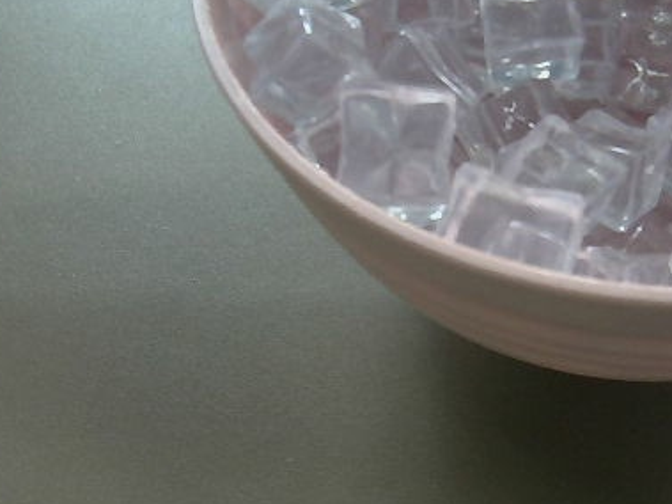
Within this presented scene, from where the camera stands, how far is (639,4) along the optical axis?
0.734 ft

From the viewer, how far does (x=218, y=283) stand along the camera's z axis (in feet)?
0.841

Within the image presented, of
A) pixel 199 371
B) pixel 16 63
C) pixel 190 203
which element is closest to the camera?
pixel 199 371

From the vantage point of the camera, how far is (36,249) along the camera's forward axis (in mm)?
275

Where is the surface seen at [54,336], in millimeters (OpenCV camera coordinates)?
(-83, 25, 255)

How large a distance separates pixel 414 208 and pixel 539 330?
0.111ft

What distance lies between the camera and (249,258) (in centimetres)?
26.0

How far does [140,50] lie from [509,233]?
0.692ft

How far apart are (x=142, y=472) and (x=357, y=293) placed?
77mm

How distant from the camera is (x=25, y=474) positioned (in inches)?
9.09

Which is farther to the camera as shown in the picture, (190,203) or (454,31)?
(190,203)

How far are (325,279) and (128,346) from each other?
0.199ft

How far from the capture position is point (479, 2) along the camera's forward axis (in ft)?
0.700

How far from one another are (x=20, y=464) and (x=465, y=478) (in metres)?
0.122

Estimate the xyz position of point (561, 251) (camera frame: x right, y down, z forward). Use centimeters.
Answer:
(4.1, 0.0, 14.7)

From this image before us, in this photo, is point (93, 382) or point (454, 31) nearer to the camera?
point (454, 31)

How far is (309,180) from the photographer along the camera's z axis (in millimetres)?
145

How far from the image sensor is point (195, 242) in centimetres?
26.6

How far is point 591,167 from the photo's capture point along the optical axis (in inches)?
7.63

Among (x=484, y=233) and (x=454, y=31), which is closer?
(x=484, y=233)

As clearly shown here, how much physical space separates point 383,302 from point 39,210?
4.78 inches

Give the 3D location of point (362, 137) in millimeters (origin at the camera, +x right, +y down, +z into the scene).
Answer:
(5, -22, 162)

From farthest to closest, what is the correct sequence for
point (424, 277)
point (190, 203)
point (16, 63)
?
point (16, 63)
point (190, 203)
point (424, 277)
